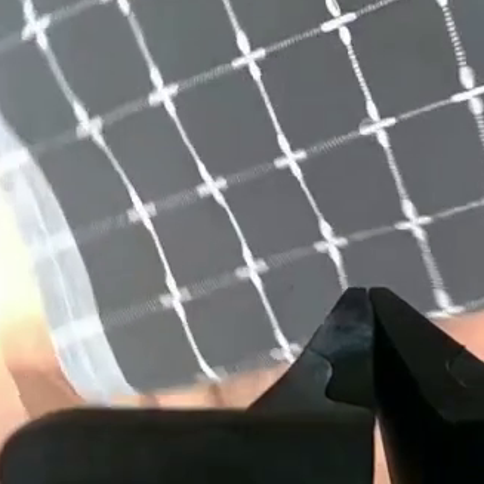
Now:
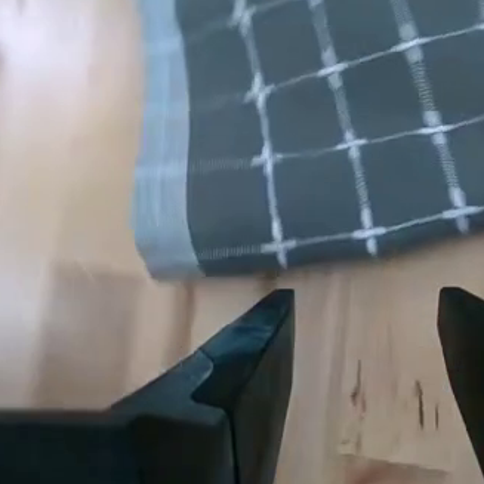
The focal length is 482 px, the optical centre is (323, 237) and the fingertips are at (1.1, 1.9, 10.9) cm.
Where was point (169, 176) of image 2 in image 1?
[87, 334]
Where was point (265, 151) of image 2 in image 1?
[171, 286]
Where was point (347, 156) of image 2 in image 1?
[251, 282]
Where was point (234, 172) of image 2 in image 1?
[149, 317]
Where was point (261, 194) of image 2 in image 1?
[181, 338]
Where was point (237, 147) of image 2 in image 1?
[141, 283]
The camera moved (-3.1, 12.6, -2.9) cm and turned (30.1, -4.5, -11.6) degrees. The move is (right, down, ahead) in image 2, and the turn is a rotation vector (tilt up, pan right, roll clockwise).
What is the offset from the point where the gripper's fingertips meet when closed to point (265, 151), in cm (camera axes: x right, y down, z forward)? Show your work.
Same point in image 1: (171, 286)
Lens distortion: small
With the camera's turn undone = (171, 286) rotated by (-30.1, 4.5, 11.6) degrees = (149, 541)
Parallax in y = 541 - 151 = 390 px
Pixels from centre = 541 - 237 = 304 px
Depth = (focal length * move down - pixels from centre * move ahead) / parallax = (482 * 12.6 - 304 * (-2.9)) / 390 = (6073.2 - (-881.6)) / 390 = 6954.8 / 390 = 17.8 cm
Right of the camera = (x - centre x) * depth / focal length = (265 - 323) * 17.8 / 482 = -2.1 cm
Down from the camera = (y - centre y) * depth / focal length = (151 - 237) * 17.8 / 482 = -3.2 cm
Offset = (right, down, depth) - fingertips = (-2.1, -3.2, 17.8) - (1.1, 1.9, 10.9) = (-3.2, -5.1, 6.9) cm
Between the fingers? no
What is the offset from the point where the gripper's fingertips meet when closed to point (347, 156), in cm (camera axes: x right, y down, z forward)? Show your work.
Same point in image 1: (251, 282)
Lens distortion: small
With the camera's turn undone = (251, 282) rotated by (-30.1, 4.5, 11.6) degrees = (240, 559)
Parallax in y = 559 - 156 = 403 px
Pixels from centre = 559 - 237 = 322 px
Depth = (focal length * move down - pixels from centre * move ahead) / parallax = (482 * 12.6 - 322 * (-2.9)) / 403 = (6073.2 - (-933.8)) / 403 = 7007 / 403 = 17.4 cm
Right of the camera = (x - centre x) * depth / focal length = (347 - 323) * 17.4 / 482 = 0.9 cm
Down from the camera = (y - centre y) * depth / focal length = (156 - 237) * 17.4 / 482 = -2.9 cm
Offset = (right, down, depth) - fingertips = (0.9, -2.9, 17.4) - (1.1, 1.9, 10.9) = (-0.2, -4.8, 6.5) cm
Between the fingers? no
